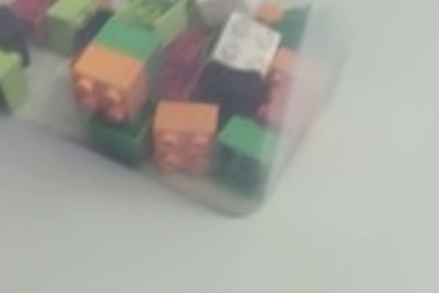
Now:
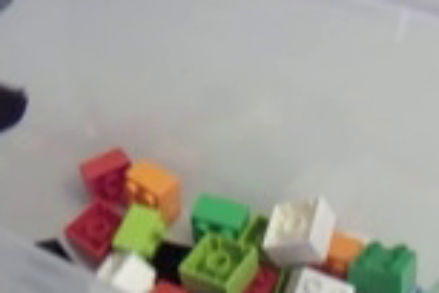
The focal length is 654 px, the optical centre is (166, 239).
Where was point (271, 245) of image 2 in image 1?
[202, 1]
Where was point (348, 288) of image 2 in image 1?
[275, 35]
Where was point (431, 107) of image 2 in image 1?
out of view
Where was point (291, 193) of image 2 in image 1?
out of view
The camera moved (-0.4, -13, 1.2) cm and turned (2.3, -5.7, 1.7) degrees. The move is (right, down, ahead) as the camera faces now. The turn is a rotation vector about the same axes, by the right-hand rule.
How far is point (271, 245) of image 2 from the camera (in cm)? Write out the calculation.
In image 1: (202, 1)
Lens distortion: too large to triangulate
Estimated depth ≈ 35.6 cm
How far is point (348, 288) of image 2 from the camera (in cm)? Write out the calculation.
In image 1: (275, 35)
Lens distortion: too large to triangulate
Estimated depth ≈ 33.6 cm
